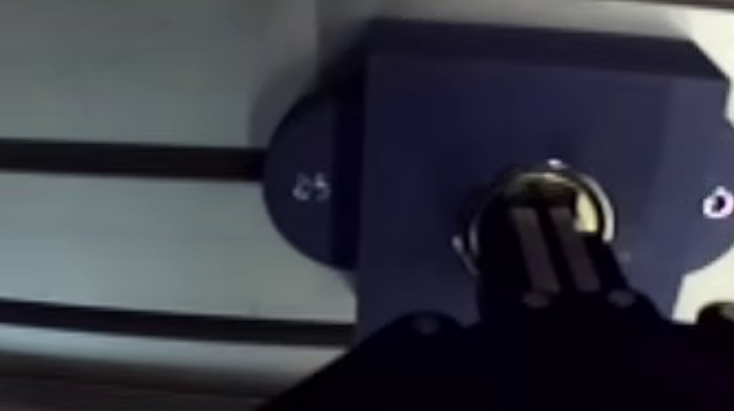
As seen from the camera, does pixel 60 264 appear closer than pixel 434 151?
No

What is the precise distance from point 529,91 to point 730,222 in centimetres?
6.9

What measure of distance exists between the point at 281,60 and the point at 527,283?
77 millimetres

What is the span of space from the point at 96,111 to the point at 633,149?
122 mm

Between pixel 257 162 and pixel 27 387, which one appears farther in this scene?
pixel 27 387

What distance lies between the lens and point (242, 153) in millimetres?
206

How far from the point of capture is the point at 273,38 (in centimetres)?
18.4

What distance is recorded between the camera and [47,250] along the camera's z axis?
0.214m

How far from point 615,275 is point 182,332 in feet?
0.410

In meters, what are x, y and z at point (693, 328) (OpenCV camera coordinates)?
(0.052, 0.020, 0.129)

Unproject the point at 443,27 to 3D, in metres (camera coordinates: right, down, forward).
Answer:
(0.016, -0.038, 0.177)

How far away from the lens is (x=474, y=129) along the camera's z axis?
16.8cm

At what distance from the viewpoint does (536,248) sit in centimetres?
15.7

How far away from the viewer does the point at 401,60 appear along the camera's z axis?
0.536ft

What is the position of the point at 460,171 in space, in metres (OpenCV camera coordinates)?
(0.019, -0.007, 0.172)

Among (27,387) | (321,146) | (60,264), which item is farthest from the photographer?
(27,387)

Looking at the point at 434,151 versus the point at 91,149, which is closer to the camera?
the point at 434,151

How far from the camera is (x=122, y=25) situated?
0.600 feet

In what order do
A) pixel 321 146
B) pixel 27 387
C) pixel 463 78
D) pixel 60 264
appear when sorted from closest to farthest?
pixel 463 78 → pixel 321 146 → pixel 60 264 → pixel 27 387

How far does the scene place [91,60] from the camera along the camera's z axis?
18.7 cm

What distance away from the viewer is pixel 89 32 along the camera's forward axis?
0.184 metres
